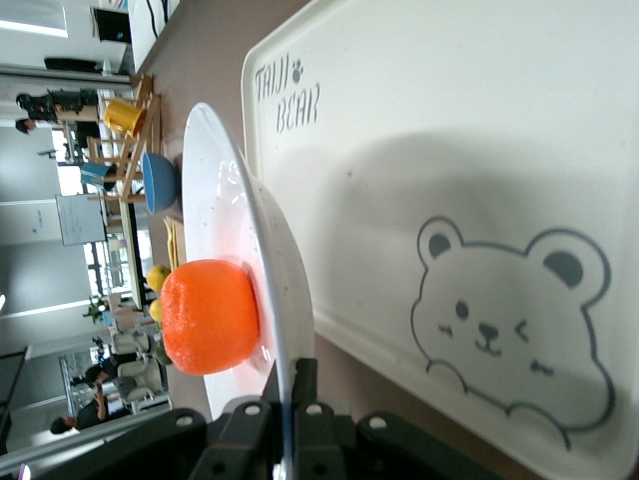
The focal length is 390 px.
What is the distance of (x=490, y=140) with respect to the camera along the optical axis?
19.0cm

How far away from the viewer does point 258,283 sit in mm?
227

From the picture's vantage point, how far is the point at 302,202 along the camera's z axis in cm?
36.1

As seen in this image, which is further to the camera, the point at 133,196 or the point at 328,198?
the point at 133,196

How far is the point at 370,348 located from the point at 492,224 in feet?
0.475

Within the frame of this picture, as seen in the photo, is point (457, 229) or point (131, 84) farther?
point (131, 84)

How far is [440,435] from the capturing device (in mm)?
245

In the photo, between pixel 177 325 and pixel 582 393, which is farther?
pixel 177 325

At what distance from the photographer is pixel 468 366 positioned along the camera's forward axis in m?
0.218

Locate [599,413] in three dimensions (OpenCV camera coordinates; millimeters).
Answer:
(117, 72, 161)

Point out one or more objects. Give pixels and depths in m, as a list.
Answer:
- tray (480, 179): 0.197 m
- plate (222, 199): 0.250 m
- orange (208, 314): 0.215 m

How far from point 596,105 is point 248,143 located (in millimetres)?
343

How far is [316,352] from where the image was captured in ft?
1.241

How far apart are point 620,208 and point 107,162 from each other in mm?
1079

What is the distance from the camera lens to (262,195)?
16.6 centimetres

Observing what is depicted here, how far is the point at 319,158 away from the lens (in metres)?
0.326

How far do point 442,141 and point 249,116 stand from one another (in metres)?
0.272

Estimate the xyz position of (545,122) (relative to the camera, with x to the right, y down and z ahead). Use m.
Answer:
(0.097, -0.052, 0.167)
